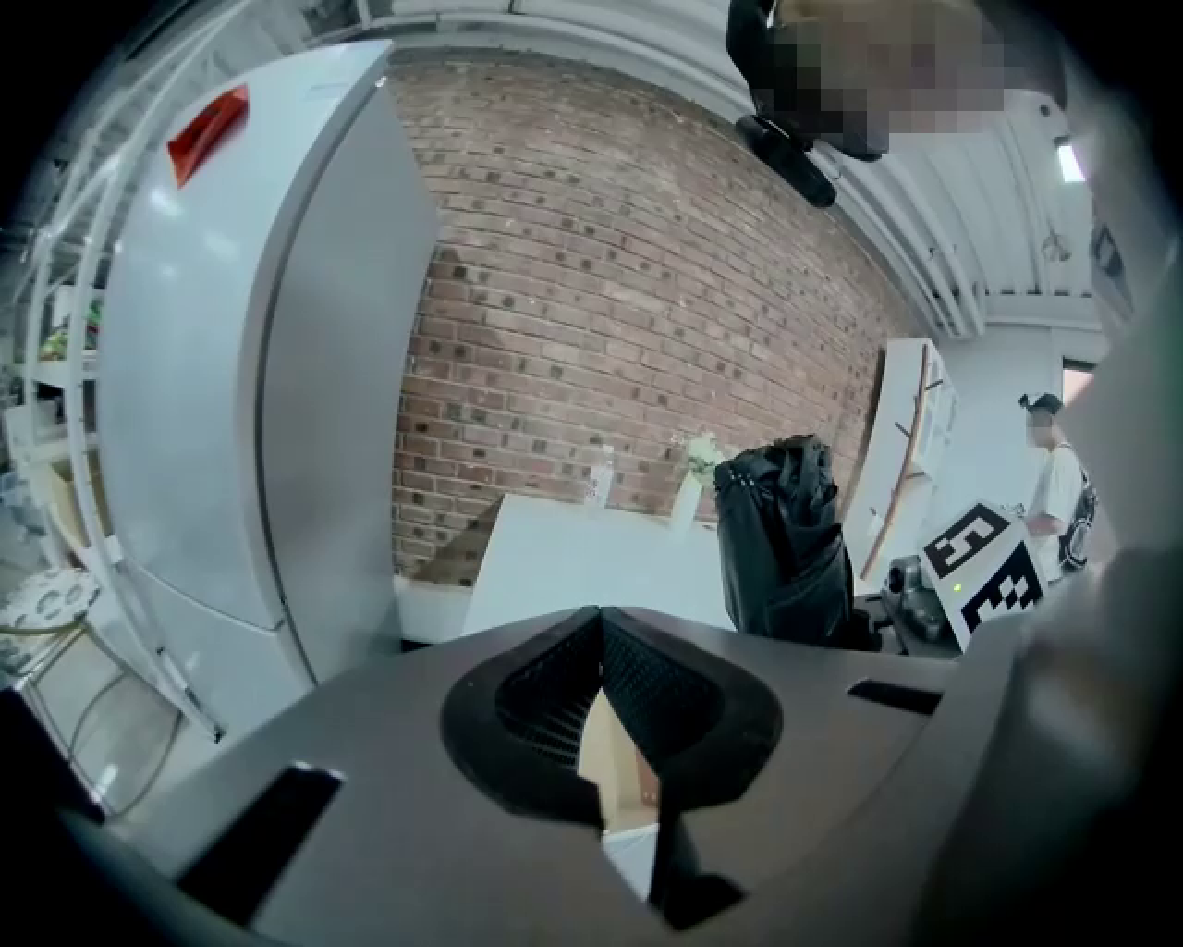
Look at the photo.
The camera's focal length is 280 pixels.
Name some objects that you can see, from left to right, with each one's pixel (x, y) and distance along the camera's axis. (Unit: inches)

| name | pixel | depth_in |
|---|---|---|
| white bottle | [601, 478] | 31.1 |
| white flower vase | [684, 507] | 33.8 |
| black plastic bag | [788, 574] | 5.2 |

